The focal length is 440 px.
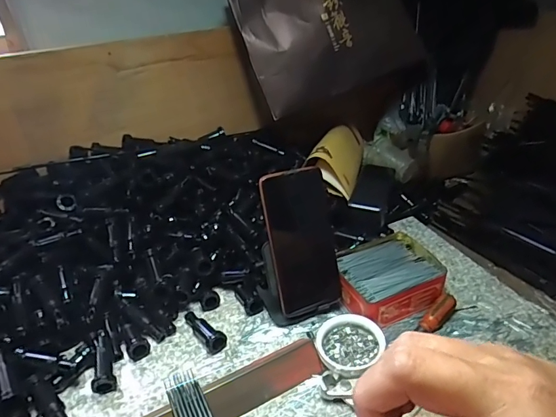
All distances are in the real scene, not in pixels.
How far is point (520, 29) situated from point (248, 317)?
73.4 centimetres

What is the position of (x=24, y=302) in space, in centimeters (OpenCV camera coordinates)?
(-28.7, 10.7, 51.4)

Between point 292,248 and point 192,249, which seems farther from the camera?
point 292,248

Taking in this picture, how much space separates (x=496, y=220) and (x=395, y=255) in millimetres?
232

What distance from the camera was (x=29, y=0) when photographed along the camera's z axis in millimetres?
653

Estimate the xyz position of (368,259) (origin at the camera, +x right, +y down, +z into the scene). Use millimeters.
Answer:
(120, 68, 567)

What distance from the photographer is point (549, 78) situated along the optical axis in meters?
0.76

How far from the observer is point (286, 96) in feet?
2.17

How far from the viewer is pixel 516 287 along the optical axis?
60.6 cm

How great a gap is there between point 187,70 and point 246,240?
292 mm

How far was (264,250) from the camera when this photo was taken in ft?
1.67

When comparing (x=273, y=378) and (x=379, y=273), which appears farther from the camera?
(x=379, y=273)

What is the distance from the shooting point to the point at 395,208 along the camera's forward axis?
69.9 centimetres

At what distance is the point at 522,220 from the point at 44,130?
73.7cm

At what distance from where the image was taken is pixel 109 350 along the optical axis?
493 millimetres

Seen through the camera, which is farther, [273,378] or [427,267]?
[427,267]

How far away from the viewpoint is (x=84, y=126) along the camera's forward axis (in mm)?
674

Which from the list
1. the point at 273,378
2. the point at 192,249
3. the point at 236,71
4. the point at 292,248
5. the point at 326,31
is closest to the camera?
the point at 273,378

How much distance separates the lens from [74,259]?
0.57 meters

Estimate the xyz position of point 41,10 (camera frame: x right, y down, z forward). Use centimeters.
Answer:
(-34.6, -29.0, 66.4)

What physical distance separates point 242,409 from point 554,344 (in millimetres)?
359

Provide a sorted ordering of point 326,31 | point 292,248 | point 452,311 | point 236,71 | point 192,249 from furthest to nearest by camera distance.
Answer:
1. point 292,248
2. point 236,71
3. point 326,31
4. point 192,249
5. point 452,311

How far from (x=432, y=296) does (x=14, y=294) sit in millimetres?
491
